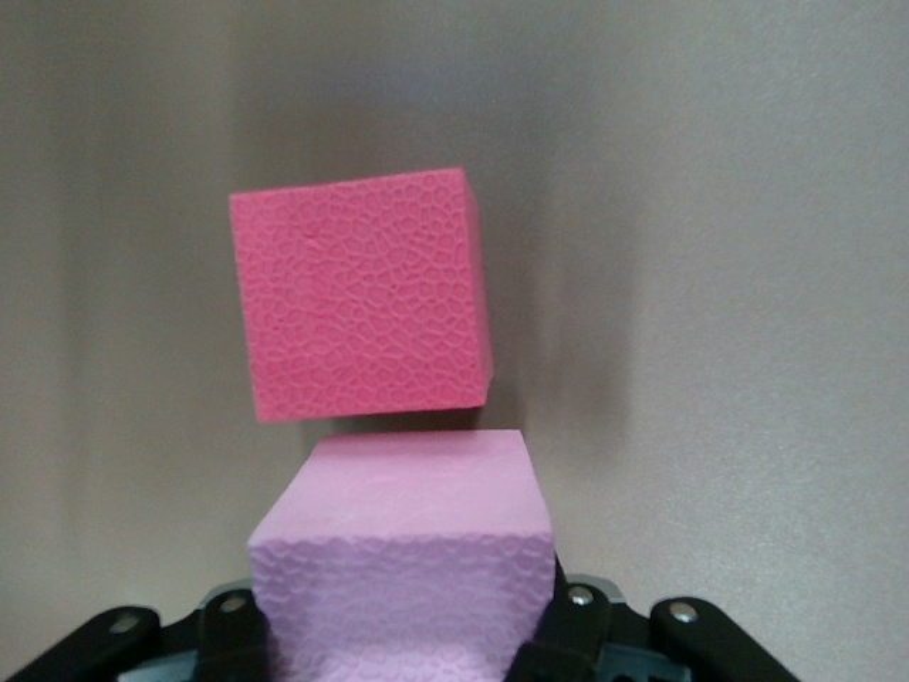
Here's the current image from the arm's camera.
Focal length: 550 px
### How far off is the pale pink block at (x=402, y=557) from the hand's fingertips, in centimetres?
About 5.8 centimetres from the pale pink block at (x=402, y=557).

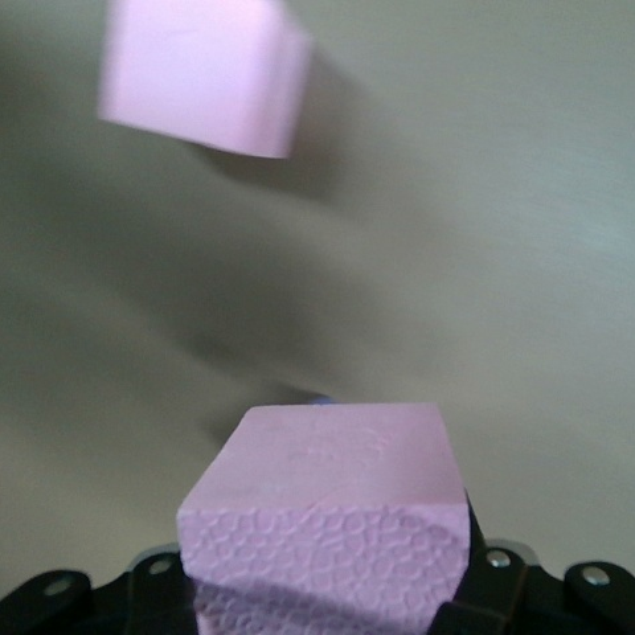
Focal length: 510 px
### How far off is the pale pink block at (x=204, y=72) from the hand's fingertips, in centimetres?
About 17.5 centimetres from the pale pink block at (x=204, y=72).

